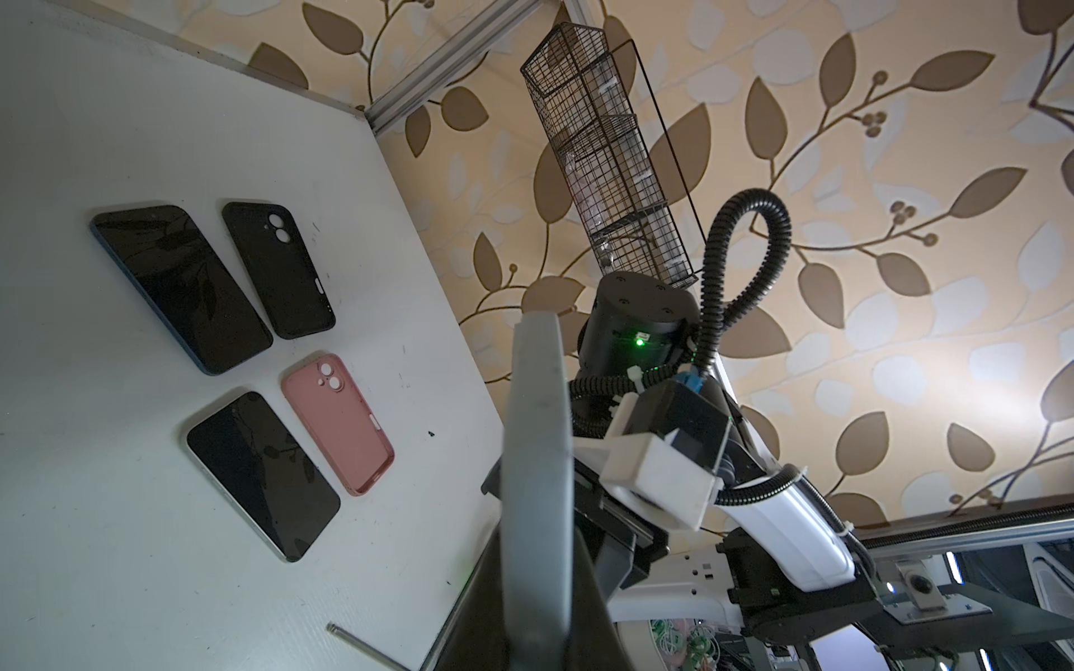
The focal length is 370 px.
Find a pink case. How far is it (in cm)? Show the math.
Pixel: (337, 417)
Opposite edges: (305, 366), (378, 478)
Size in the image = √((378 - 305)² + (478 - 366)²) = 134 px
Actual size ≈ 15.1 cm
Depth = focal length × actual size / size in the image = 370 × 15.1 / 134 = 41.7 cm
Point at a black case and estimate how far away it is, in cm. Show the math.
Pixel: (281, 271)
Opposite edges: (250, 278), (307, 253)
Size in the image = √((307 - 250)² + (278 - 253)²) = 62 px
Actual size ≈ 7.4 cm
Depth = focal length × actual size / size in the image = 370 × 7.4 / 62 = 44.2 cm
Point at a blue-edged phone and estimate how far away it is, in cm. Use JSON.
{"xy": [154, 241], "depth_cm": 33.2}
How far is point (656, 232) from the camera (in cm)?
61.3
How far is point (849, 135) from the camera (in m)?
0.543
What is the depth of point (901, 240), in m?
0.551
